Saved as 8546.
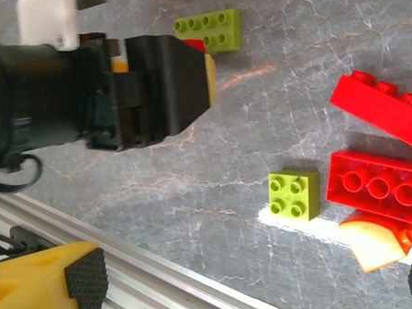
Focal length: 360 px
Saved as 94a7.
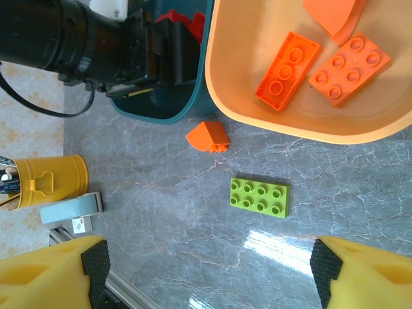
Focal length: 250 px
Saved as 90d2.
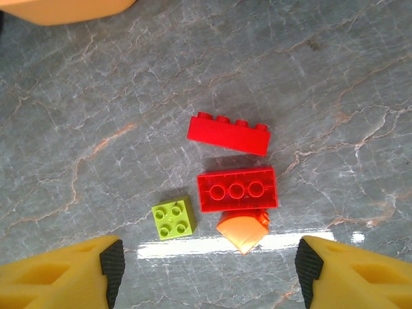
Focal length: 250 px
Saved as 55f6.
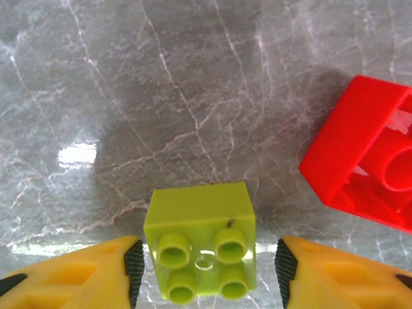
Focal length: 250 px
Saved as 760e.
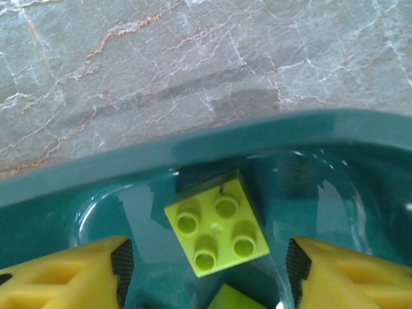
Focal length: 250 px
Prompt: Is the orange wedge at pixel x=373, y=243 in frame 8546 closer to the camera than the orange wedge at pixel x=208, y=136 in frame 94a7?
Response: yes

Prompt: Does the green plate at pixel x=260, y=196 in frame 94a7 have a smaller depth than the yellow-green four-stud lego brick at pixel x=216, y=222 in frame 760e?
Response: no

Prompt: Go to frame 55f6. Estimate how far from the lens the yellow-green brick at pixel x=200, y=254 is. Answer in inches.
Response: 2.9 in

